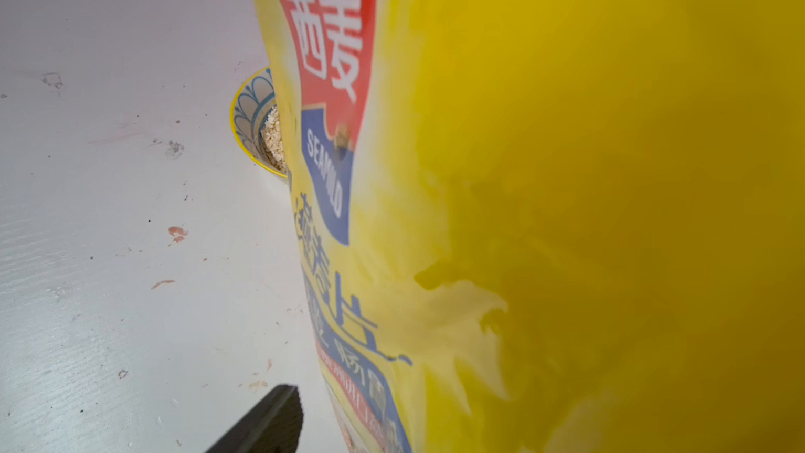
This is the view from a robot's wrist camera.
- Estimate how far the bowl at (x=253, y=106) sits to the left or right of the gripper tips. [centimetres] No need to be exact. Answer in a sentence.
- Laterally, the bowl lies away from the gripper tips by 15 centimeters left.
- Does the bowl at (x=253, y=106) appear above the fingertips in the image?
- Yes.
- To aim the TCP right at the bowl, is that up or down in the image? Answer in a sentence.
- Going by the hand-eye camera, the hand must shift toward the bowl up.
